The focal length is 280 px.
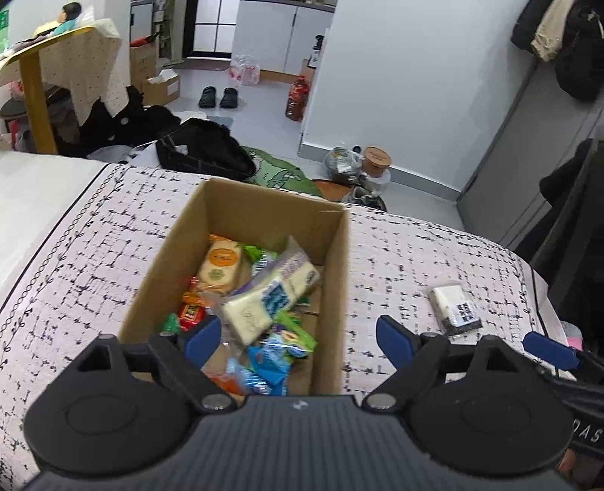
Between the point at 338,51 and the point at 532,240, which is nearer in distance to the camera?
the point at 532,240

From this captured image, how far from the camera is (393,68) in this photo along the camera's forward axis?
0.966 metres

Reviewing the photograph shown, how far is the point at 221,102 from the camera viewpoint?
1549 mm

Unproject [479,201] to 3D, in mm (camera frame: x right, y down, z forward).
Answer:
(909, -259, 1196)

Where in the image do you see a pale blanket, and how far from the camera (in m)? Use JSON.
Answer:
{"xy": [94, 246], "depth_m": 0.303}

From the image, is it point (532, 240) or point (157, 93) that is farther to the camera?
point (157, 93)

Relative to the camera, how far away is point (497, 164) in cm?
106.9

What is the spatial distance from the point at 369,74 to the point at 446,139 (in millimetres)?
493

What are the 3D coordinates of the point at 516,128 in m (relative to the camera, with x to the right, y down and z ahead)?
(1.006, -0.578, 0.916)

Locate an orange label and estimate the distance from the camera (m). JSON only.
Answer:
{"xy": [221, 264], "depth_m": 0.281}

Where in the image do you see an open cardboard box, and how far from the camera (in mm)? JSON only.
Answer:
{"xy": [340, 272], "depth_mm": 237}

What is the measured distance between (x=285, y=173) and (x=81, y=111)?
37.57 inches

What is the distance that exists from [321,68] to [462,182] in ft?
3.086

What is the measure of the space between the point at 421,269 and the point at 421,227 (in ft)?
0.266

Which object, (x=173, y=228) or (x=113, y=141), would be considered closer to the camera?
(x=173, y=228)

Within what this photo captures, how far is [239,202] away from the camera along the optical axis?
292 millimetres

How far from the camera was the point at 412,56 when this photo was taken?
2.967ft

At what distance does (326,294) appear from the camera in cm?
28.2

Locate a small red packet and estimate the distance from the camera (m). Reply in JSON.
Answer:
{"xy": [191, 314], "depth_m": 0.254}

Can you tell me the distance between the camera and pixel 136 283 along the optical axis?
0.927 ft

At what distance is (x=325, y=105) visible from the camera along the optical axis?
116.0cm

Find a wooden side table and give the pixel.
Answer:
(34,87)
